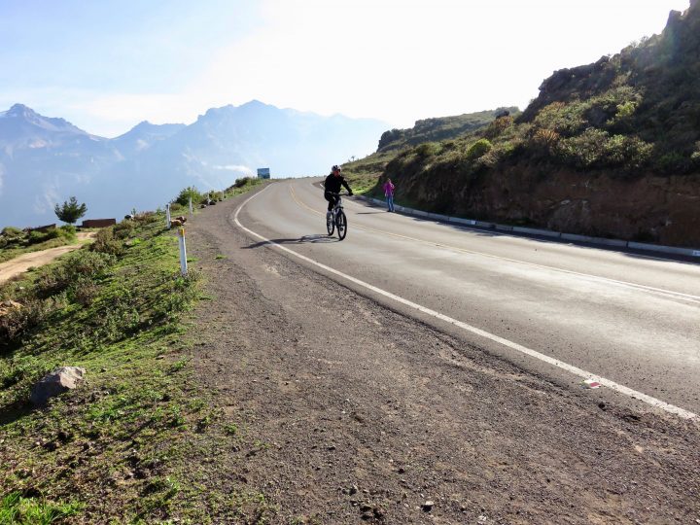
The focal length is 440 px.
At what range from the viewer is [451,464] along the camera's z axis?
3168 mm

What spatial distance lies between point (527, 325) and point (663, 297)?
3.14 m

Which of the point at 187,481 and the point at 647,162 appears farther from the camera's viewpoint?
the point at 647,162

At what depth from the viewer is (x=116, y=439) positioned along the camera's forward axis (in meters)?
3.76

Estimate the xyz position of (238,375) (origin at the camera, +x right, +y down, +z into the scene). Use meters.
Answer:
(-1.19, 1.21, 4.74)

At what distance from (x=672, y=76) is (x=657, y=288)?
1839 centimetres

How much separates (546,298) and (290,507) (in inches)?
230

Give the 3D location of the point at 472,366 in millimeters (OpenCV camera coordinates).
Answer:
(1318, 1118, 4801)

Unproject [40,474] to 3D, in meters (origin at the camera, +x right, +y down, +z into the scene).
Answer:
(-2.42, 1.66, 3.47)

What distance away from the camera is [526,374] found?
452 centimetres

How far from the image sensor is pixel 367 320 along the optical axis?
650cm

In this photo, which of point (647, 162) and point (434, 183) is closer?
point (647, 162)

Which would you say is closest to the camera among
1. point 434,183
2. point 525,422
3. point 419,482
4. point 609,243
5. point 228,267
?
point 419,482

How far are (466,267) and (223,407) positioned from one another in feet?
23.2

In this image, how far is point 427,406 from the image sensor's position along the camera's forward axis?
3977mm

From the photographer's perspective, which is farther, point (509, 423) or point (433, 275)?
point (433, 275)

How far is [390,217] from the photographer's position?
23.2 meters

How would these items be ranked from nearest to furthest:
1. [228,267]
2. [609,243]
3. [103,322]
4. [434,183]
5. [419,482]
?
1. [419,482]
2. [103,322]
3. [228,267]
4. [609,243]
5. [434,183]

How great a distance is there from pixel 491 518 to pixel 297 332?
3.77m

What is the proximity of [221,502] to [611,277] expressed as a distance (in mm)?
8736

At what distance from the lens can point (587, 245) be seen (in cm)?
1444

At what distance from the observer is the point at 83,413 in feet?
14.1

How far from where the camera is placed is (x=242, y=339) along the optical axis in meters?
5.87
